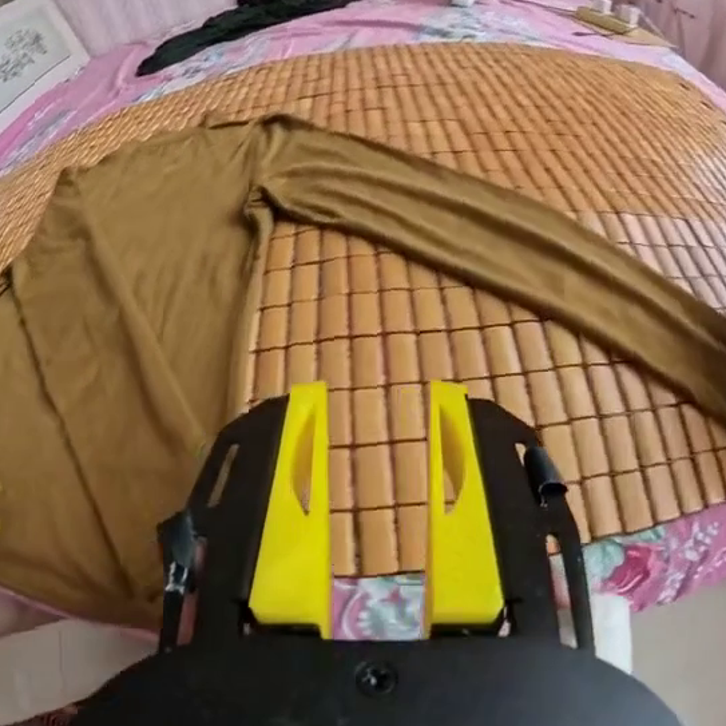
Of point (560, 149) and point (705, 338), which sits deeper in the scene?
Answer:
point (560, 149)
Of point (539, 119) and point (51, 340), which sits deeper in the scene?
Answer:
point (539, 119)
Of point (598, 468) and point (415, 185), which sits deeper in the scene?
Answer:
point (415, 185)
distance camera point (66, 392)
In mm, please.
Answer:
299
